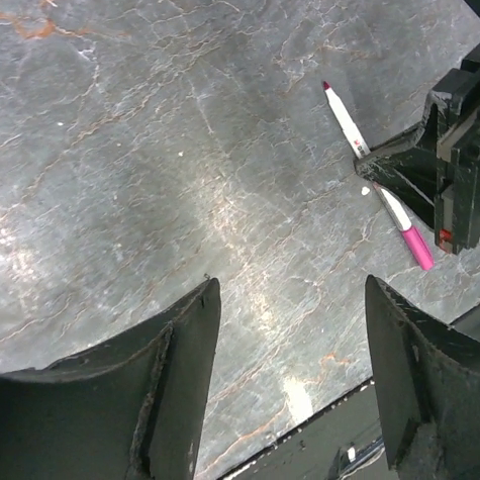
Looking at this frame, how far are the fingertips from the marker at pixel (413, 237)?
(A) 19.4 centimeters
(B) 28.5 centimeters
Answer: A
